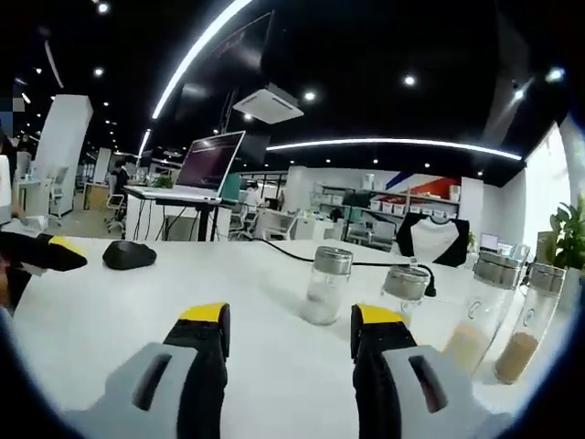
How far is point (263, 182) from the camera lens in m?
5.910

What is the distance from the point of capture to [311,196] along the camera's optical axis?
19.154ft

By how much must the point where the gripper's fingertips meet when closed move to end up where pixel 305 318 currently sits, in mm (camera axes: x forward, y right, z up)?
(84, 7, -65)

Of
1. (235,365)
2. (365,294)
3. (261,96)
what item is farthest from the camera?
(261,96)

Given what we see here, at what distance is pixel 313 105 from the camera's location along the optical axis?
323.0 centimetres

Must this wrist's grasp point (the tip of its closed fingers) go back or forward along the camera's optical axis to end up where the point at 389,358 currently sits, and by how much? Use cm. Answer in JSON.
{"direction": "back", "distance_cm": 7.9}

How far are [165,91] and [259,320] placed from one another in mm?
3690

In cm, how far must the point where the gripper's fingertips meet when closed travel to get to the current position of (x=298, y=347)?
7.3

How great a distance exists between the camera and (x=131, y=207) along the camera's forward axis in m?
1.332

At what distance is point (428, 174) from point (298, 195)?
149.65 inches

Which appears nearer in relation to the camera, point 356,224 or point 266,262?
point 266,262

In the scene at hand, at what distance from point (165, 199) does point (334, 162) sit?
569.3cm

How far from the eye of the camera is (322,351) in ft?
0.499

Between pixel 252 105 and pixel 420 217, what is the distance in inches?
117.15

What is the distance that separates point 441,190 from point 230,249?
17.068 feet

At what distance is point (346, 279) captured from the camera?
0.204 meters

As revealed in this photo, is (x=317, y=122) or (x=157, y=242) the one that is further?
(x=317, y=122)

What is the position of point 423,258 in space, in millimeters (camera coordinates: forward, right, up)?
(853, 721, -212)

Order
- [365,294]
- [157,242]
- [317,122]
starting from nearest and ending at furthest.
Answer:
[365,294], [157,242], [317,122]

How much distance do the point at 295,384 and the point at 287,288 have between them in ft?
0.645

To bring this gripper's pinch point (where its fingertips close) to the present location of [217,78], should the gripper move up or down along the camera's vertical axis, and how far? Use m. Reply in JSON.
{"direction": "up", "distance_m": 0.575}

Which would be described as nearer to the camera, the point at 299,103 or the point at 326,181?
the point at 299,103

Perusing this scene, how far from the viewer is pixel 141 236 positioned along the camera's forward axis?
1443 millimetres

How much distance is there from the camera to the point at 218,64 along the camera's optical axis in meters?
0.532

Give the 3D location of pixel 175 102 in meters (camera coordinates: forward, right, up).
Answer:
(3.121, -2.529, 2.566)

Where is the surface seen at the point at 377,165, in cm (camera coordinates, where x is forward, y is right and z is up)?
(504.6, 252.3, 154.5)

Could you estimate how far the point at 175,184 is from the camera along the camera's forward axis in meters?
0.715
